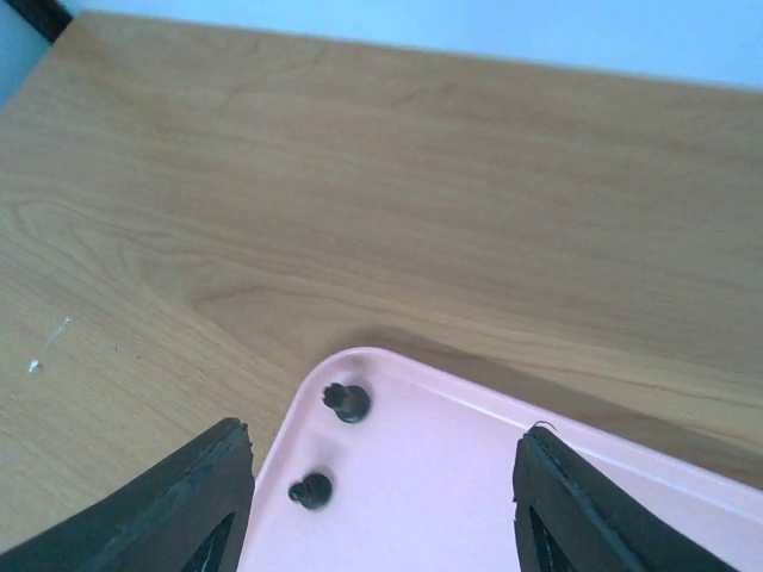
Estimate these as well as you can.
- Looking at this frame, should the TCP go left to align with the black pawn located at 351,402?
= yes
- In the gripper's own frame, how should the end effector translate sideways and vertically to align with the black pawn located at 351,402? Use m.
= left by 0.016 and down by 0.064
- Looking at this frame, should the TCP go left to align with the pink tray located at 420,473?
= no
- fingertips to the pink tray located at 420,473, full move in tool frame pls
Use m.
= right by 0.014, down by 0.089 and forward by 0.076
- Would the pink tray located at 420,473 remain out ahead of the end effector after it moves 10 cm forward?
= no
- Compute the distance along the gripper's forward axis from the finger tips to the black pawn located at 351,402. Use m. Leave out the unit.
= 0.092
